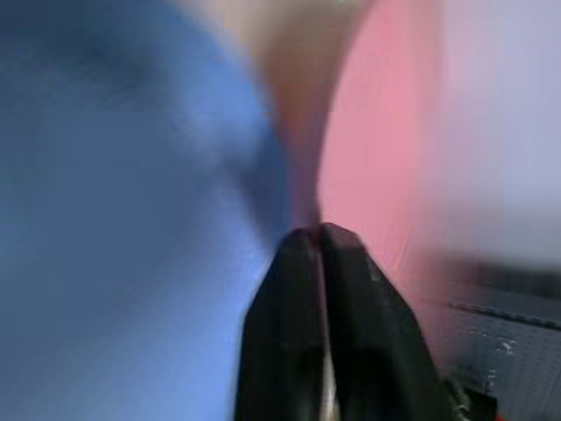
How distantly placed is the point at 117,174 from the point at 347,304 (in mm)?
77

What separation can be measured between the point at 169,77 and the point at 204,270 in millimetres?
69

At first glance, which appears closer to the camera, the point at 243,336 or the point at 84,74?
the point at 243,336

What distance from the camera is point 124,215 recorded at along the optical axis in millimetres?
107

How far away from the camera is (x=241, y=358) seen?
62 mm

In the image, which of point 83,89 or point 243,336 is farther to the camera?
point 83,89

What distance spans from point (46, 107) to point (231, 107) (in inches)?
2.08

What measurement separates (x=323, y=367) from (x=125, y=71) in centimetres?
9.2

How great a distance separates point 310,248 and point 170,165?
0.193ft

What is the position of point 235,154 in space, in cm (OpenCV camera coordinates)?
(-1.4, -2.0, 12.2)

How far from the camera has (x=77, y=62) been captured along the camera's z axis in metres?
0.09

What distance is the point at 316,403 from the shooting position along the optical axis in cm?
6.2

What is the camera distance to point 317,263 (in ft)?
0.25

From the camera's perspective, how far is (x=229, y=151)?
0.397 feet

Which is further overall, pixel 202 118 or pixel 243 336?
pixel 202 118

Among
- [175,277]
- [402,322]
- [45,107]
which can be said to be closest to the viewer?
[402,322]

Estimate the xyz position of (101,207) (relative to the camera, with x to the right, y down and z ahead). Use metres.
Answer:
(-0.052, -0.001, 0.103)

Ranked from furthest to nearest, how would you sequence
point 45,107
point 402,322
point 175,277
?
1. point 175,277
2. point 45,107
3. point 402,322

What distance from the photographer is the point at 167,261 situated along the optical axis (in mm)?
122

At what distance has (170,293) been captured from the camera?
0.411 ft

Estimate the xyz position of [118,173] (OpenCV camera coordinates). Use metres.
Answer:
(-0.047, -0.011, 0.104)

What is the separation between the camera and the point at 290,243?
8.2cm
